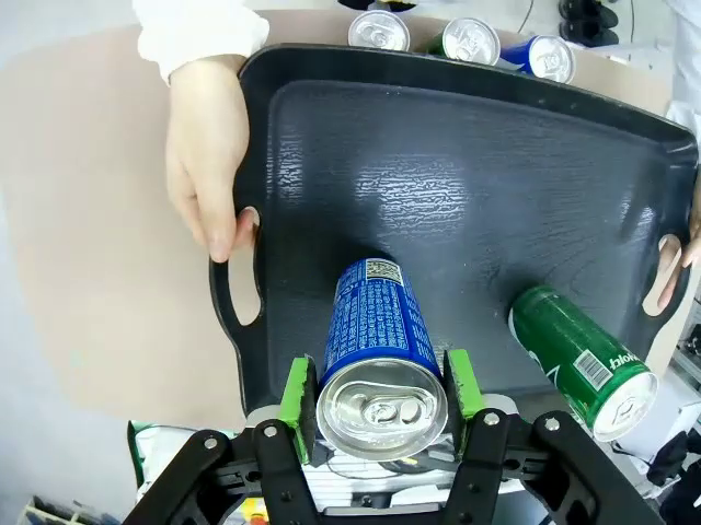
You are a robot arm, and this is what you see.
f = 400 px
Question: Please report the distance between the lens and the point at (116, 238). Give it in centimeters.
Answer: 46

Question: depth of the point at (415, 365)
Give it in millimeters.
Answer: 131

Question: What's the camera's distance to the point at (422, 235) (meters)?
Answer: 0.30

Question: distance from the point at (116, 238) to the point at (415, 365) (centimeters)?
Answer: 47

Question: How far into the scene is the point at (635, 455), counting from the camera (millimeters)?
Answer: 1557

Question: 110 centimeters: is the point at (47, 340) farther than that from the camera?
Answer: No

